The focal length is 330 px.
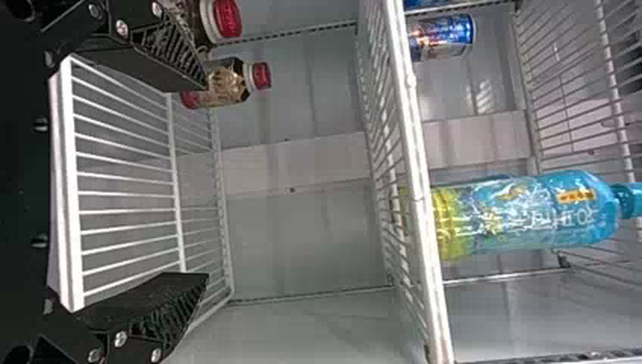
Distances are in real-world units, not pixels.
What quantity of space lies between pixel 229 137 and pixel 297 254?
254 millimetres

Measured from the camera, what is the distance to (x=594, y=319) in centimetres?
33.6

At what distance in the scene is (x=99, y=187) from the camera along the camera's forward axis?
610 mm

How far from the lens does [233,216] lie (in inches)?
24.12

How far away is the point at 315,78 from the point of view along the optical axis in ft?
2.02

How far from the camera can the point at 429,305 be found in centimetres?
23.7

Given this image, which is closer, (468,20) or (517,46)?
(468,20)

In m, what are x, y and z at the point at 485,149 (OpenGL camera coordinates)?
(0.276, 0.054, -0.568)

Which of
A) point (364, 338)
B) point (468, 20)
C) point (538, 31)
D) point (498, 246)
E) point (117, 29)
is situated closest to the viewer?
point (117, 29)

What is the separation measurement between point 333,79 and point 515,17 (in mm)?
333

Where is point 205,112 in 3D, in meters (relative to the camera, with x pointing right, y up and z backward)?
(-0.226, 0.126, -0.614)

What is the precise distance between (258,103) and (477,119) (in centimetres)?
39.8

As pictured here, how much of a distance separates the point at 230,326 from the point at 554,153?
57.6 cm

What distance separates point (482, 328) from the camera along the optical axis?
34.5 centimetres

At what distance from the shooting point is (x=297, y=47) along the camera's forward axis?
61.9cm

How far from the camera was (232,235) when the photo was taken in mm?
611

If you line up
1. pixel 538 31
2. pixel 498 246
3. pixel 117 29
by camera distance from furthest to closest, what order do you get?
1. pixel 538 31
2. pixel 498 246
3. pixel 117 29

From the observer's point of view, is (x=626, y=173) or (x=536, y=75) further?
(x=536, y=75)

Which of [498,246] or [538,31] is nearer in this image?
[498,246]

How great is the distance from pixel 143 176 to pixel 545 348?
64.0 cm

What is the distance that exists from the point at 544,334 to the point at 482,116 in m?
0.37

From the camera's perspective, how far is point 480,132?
0.57 metres

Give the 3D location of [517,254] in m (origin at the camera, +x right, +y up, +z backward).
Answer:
(0.330, -0.127, -0.564)
